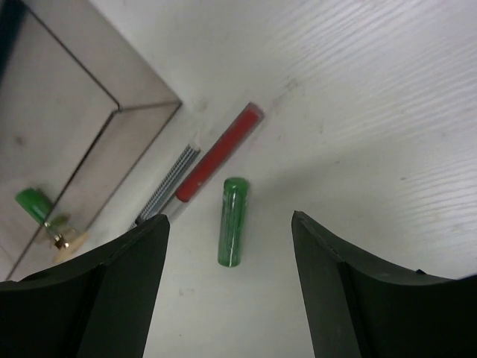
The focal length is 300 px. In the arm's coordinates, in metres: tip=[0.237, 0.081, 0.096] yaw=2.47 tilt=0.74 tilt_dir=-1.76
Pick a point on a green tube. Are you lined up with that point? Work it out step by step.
Green tube: at (235, 186)
Where the gripper would land, going straight down: (271, 185)
Gap right in the picture ≈ -0.024 m
Gap up in the picture ≈ 0.000 m
Picture right, in the arm's axes = (cos(yaw), sin(yaw)) = (cos(2.47), sin(2.47)) = (-0.783, 0.622)
Picture up, in the arm's axes = (-sin(yaw), cos(yaw)) = (-0.622, -0.783)
Move = gap right × picture right + gap up × picture up = -0.024 × (-0.783, 0.622) + 0.000 × (-0.622, -0.783) = (0.019, -0.015) m
Goal = tip + move = (0.237, 0.081) + (0.019, -0.015) = (0.256, 0.066) m
Distance to move = √(0.019² + (-0.015)²) = 0.024 m
Lined up (within 0.02 m)? 0.024 ≥ 0.02, so no
